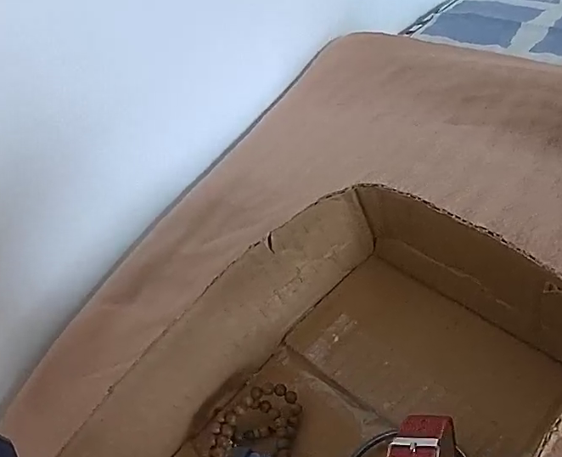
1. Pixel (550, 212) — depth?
That's 30.5 centimetres.
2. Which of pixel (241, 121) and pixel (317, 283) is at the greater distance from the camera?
The farther one is pixel (241, 121).
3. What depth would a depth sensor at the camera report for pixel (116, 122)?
41.2 centimetres, roughly.
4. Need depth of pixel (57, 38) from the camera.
About 35.4 centimetres.
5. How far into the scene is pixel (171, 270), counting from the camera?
I'd say 39.7 centimetres.
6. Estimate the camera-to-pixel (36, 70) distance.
Estimated at 35.2 centimetres.
